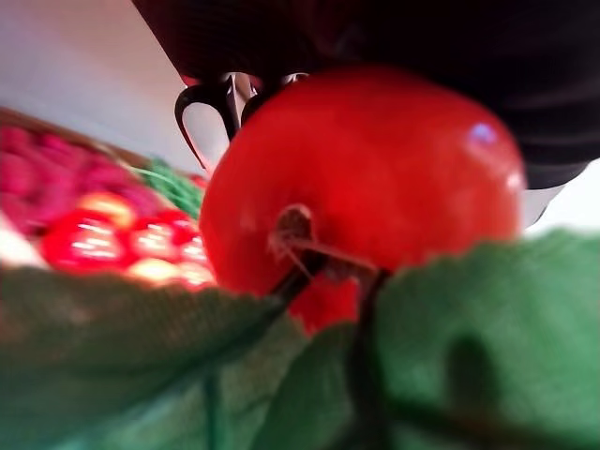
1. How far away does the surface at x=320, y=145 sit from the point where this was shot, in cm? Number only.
6.5
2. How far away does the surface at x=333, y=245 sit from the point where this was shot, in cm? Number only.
6.6
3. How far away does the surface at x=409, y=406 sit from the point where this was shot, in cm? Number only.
4.6
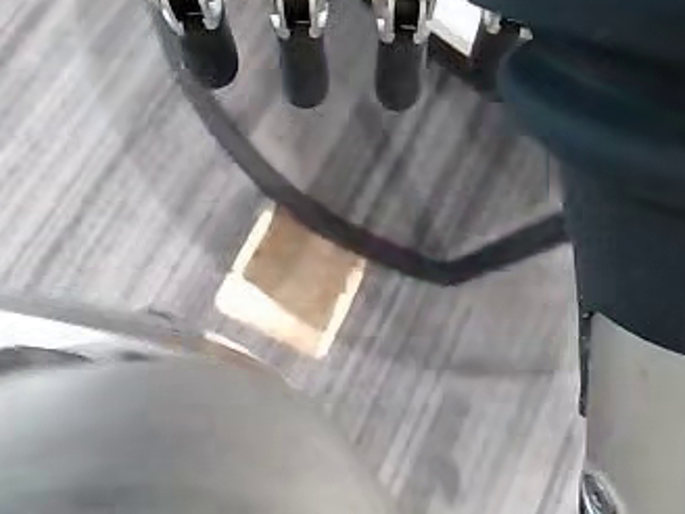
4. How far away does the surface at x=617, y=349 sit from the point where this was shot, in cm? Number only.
8.5
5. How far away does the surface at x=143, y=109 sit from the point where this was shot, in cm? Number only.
58.3
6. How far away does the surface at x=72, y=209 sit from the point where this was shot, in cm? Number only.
55.8
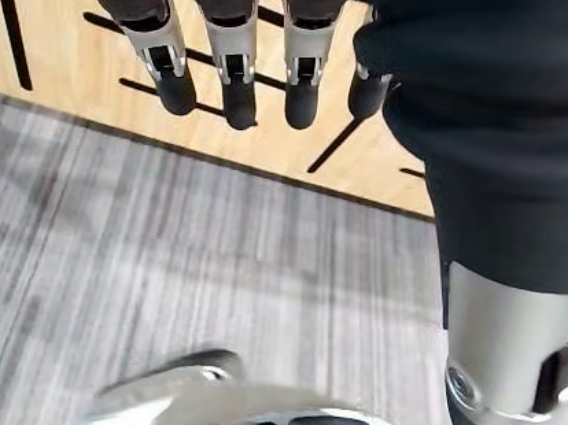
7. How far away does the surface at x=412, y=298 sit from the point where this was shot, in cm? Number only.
78.3
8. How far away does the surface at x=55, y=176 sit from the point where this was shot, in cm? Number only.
62.0
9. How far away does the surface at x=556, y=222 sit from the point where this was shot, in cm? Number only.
6.5
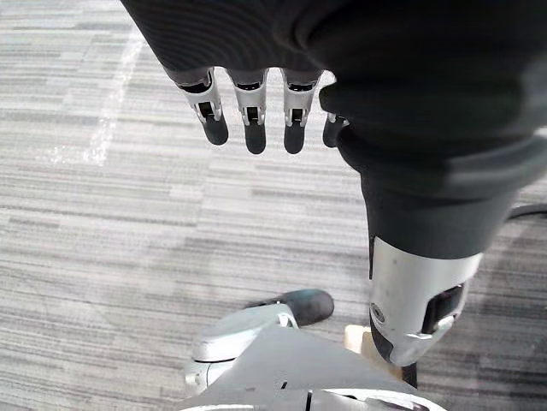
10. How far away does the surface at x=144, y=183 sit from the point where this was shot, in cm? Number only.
66.6
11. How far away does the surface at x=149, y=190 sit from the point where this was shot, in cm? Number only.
65.8
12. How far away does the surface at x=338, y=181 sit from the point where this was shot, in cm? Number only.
62.5
